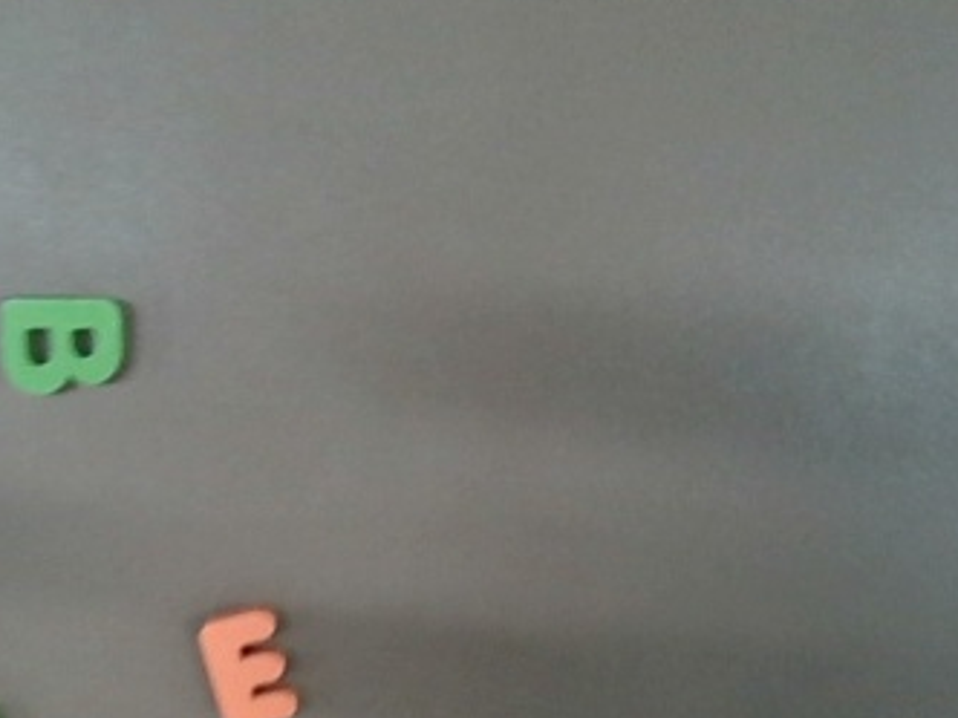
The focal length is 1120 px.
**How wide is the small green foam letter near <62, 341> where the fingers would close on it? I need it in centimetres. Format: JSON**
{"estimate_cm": 2.3}

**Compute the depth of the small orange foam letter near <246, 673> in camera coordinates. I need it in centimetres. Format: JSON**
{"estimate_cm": 30.3}

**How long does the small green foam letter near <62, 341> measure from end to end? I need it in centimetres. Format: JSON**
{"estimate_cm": 3.3}

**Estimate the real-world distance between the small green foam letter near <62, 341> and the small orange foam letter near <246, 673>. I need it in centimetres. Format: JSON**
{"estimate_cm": 10.1}

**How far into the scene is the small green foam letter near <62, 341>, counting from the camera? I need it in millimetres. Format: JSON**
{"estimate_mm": 292}

